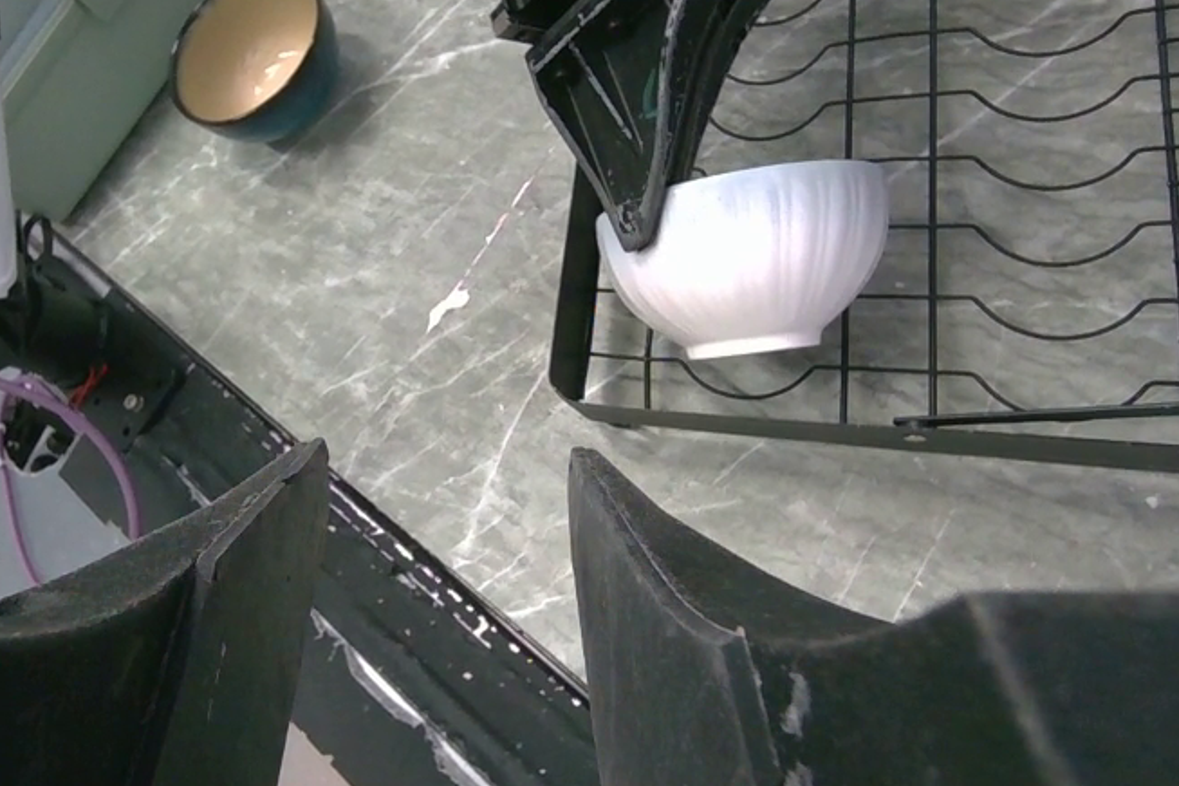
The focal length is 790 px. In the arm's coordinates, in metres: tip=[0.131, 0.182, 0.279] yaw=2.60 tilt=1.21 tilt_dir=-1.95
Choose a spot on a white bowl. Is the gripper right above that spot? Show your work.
White bowl: pixel (755, 268)
Where the gripper would land: (688, 550)
Error right in the picture ≈ 0.053 m
Error up in the picture ≈ 0.091 m
Picture right, in the arm's axes = (cos(yaw), sin(yaw)) = (cos(2.60), sin(2.60)) = (-0.857, 0.516)
Picture up, in the arm's axes = (-sin(yaw), cos(yaw)) = (-0.516, -0.857)
Move = error right × picture right + error up × picture up = 0.053 × (-0.857, 0.516) + 0.091 × (-0.516, -0.857) = (-0.092, -0.051) m
New position = tip + move = (0.131, 0.182) + (-0.092, -0.051) = (0.039, 0.131) m
Length of the move = √((-0.092)² + (-0.051)²) = 0.105 m
Lined up (within 0.02 m)? 0.105 ≥ 0.02, so no
